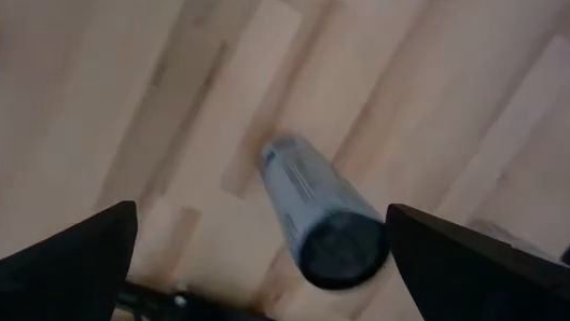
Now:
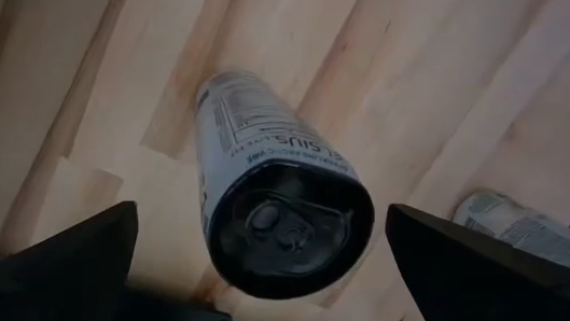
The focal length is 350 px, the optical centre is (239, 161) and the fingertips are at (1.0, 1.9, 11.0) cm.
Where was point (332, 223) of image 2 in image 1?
[367, 247]
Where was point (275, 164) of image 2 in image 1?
[339, 212]
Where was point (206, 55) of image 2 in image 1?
[268, 122]
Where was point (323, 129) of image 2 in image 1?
[352, 177]
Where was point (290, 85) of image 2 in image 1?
[327, 143]
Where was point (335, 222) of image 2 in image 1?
[369, 246]
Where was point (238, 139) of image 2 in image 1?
[313, 195]
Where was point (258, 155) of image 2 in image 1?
[327, 206]
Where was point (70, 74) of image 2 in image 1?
[171, 139]
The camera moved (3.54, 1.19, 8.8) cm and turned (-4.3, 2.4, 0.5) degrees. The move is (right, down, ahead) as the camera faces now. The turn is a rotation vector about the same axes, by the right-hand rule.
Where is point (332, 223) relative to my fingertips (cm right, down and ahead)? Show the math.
Same point in image 1: (367, 247)
Lens distortion: small, but the parallax is too slight for a reliable depth
Depth by eye ≈ 11.5 cm
Right of the camera = (x − centre x) × depth ÷ focal length = (332 − 239) × 11.5 ÷ 350 = 3.1 cm
Down from the camera = (y − centre y) × depth ÷ focal length = (223 − 161) × 11.5 ÷ 350 = 2.0 cm
From the fingertips = (right, down, depth) − fingertips = (3.1, 2.0, 11.5) − (1.0, 1.9, 11.0) = (2.1, 0.1, 0.5) cm
If I closed now, would that point be between the fingertips? maybe
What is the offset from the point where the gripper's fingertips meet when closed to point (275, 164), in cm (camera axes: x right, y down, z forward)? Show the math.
Same point in image 1: (339, 212)
Lens distortion: small
Without the rotation = (339, 212) rotated by (4.3, -2.4, -0.5) degrees = (323, 184)
Parallax in x = 323 − 275 = 48 px
Pixels from centre = 323 − 239 = 84 px
Depth = (focal length × move right − pixels from centre × move ahead) ÷ parallax = (350 × 3.54 − 84 × 8.8) ÷ 48 = (1239 − 739.2) ÷ 48 = 499.8 ÷ 48 = 10.4 cm
Right of the camera = (x − centre x) × depth ÷ focal length = (275 − 239) × 10.4 ÷ 350 = 1.1 cm
Down from the camera = (y − centre y) × depth ÷ focal length = (164 − 161) × 10.4 ÷ 350 = 0.1 cm
From the fingertips = (right, down, depth) − fingertips = (1.1, 0.1, 10.4) − (1.0, 1.9, 11.0) = (0.1, -1.8, -0.6) cm
If I closed now, would that point be between the fingertips? no
